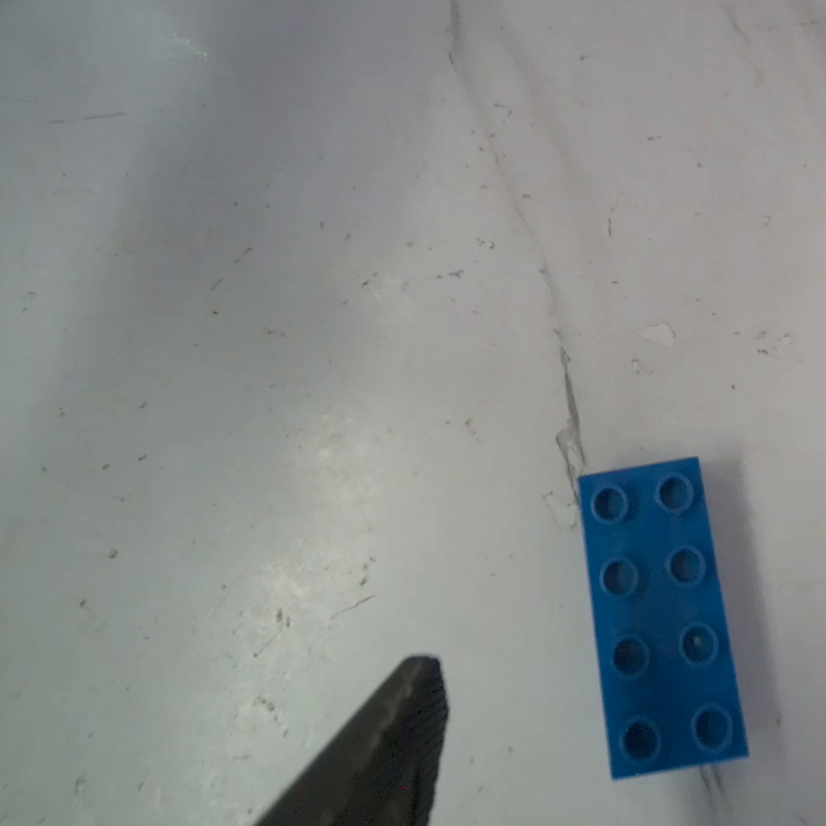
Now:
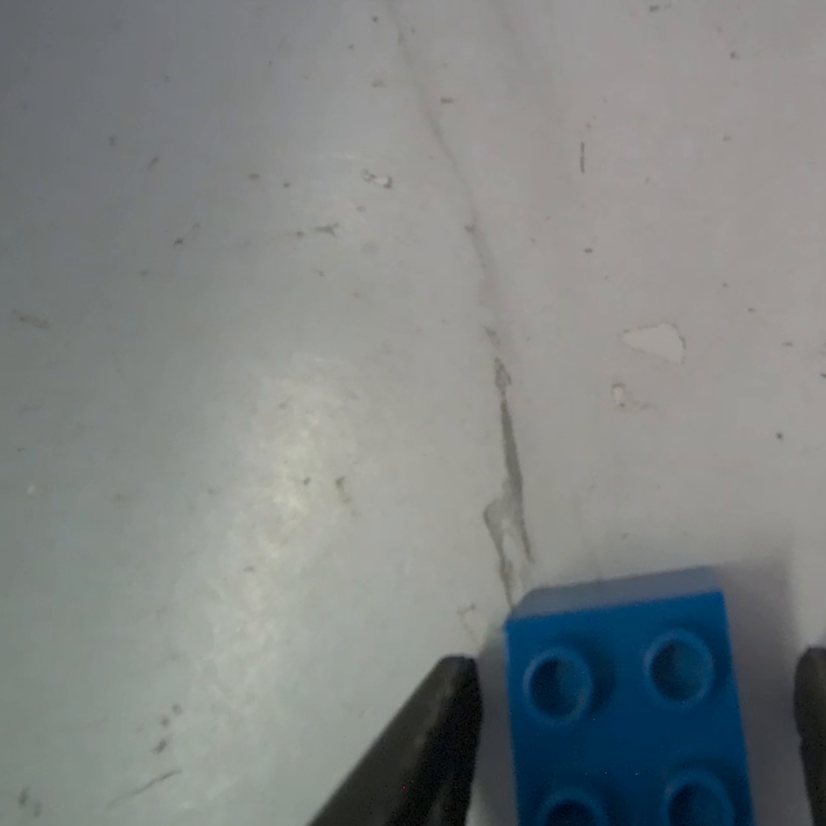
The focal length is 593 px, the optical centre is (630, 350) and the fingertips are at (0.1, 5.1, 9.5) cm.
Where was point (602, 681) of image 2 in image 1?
[633, 501]
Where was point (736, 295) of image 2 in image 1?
[705, 306]
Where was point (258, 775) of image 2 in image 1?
[424, 596]
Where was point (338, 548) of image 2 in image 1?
[469, 461]
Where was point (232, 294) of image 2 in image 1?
[399, 313]
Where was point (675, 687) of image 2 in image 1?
[673, 502]
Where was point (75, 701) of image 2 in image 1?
[310, 557]
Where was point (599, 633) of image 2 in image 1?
[630, 479]
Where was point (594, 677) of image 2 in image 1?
[628, 499]
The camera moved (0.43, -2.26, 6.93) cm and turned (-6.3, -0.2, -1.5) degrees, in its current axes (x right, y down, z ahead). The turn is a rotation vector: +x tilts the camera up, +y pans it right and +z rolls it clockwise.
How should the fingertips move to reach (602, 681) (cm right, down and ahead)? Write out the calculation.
Match in image 1: (633, 501)
Lens distortion: small
Corrected for the turn = (633, 501) rotated by (6.3, 0.2, 1.5) degrees = (632, 433)
Shift in y = 433 - 681 = -248 px
Pixels from centre = 433 - 350 = 83 px
Depth = (focal length · move down - pixels from centre · move ahead) / shift = (593 · (-2.26) - 83 · 6.93) / (-248) = (-1340.18 - 575.19) / (-248) = -1915.37 / (-248) = 7.7 cm
Right of the camera ≈ -0.4 cm
Down from the camera ≈ 4.0 cm
From the fingertips = (right, down, depth) - fingertips = (-0.4, 4.0, 7.7) - (0.1, 5.1, 9.5) = (-0.5, -1.1, -1.8) cm
Would closing now pinch that exact spot? maybe
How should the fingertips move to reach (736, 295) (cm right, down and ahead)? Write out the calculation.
Match in image 1: (705, 306)
Lens distortion: small
Corrected for the turn = (705, 306) rotated by (6.3, 0.2, 1.5) degrees = (710, 242)
Shift in y = 242 - 295 = -53 px
Pixels from centre = 242 - 350 = -108 px
Depth = (focal length · move down - pixels from centre · move ahead) / shift = (593 · (-2.26) - (-108) · 6.93) / (-53) = (-1340.18 - (-748.44)) / (-53) = -591.74 / (-53) = 11.2 cm
Right of the camera = (x - centre x) · depth / focal length = (736 - 630) · 11.2 / 593 = 2.0 cm
Down from the camera = (y - centre y) · depth / focal length = (295 - 350) · 11.2 / 593 = -1.0 cm
From the fingertips = (right, down, depth) - fingertips = (2.0, -1.0, 11.2) - (0.1, 5.1, 9.5) = (1.9, -6.1, 1.7) cm
Would closing now pinch that exact spot? no
